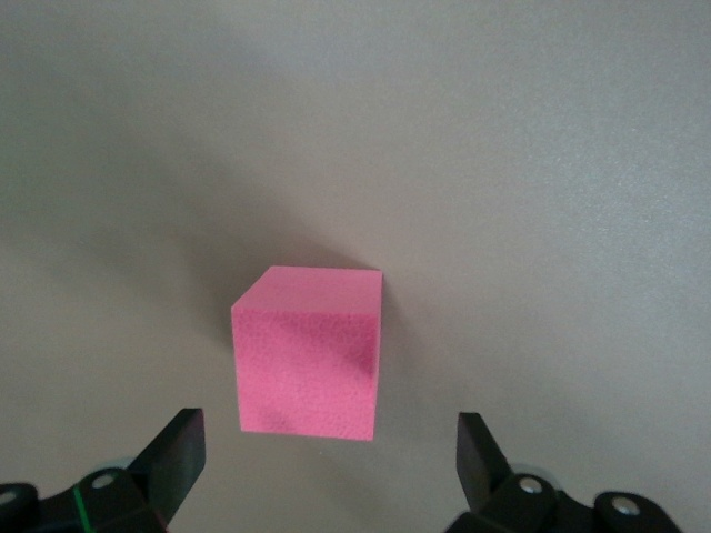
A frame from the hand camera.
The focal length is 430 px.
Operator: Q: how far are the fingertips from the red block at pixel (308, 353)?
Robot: 32 millimetres
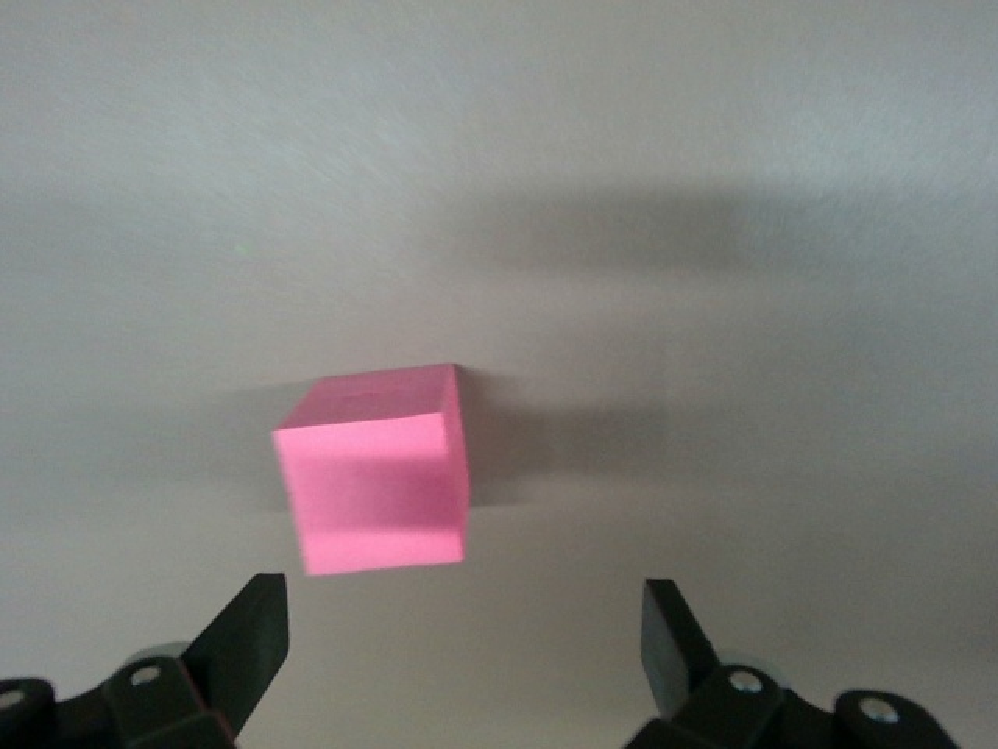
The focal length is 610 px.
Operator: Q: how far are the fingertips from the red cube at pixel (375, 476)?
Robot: 70 millimetres
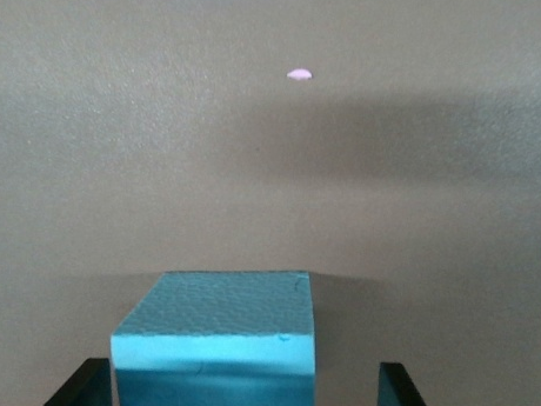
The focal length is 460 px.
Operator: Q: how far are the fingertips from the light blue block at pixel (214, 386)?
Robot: 35 millimetres
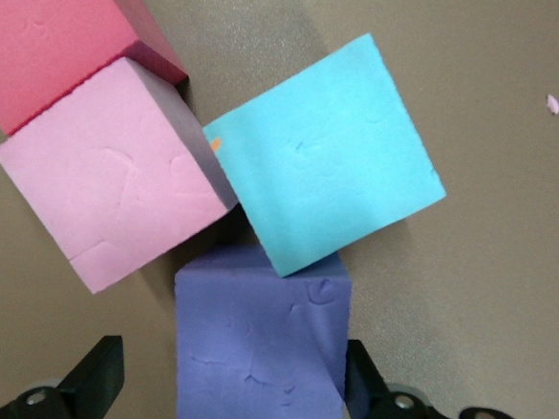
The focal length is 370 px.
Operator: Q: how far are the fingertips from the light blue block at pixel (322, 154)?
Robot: 99 millimetres
